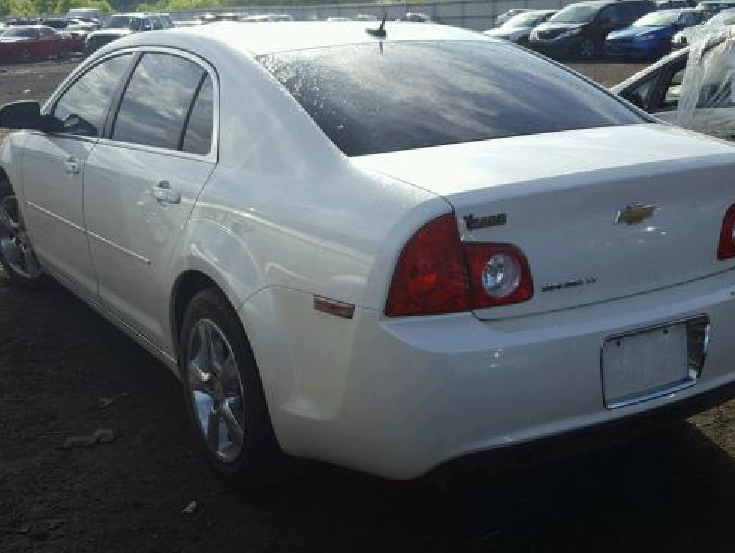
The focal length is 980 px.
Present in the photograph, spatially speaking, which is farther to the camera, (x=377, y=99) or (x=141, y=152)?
(x=141, y=152)

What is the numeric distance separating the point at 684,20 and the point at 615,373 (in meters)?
26.5

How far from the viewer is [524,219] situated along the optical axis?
2.73m

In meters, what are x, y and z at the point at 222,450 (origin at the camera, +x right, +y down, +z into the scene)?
(-0.53, 0.64, 3.57)

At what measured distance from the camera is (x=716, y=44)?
18.9 feet

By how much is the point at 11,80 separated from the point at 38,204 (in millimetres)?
26950

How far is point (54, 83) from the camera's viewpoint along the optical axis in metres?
27.8

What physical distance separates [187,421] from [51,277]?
219cm

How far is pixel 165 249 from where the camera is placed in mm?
3707

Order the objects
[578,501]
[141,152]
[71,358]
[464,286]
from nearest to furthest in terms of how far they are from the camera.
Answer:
[464,286] → [578,501] → [141,152] → [71,358]

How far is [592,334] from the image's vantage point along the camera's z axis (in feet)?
9.11

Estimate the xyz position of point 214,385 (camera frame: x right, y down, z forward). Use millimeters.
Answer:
(-560, 401, 3565)

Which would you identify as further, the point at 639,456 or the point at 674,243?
the point at 639,456

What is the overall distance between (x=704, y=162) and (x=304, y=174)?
1.25m

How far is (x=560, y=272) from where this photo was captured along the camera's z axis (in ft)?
9.14

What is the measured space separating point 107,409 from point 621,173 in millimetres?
2561

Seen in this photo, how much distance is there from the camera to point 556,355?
273 cm

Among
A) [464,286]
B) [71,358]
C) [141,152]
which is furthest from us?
[71,358]

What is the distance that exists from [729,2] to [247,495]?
100 feet

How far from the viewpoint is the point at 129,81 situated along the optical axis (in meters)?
4.44

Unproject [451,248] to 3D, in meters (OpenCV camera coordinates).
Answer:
(0.23, -0.08, 2.68)

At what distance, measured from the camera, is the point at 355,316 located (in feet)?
9.01

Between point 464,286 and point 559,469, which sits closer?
point 464,286
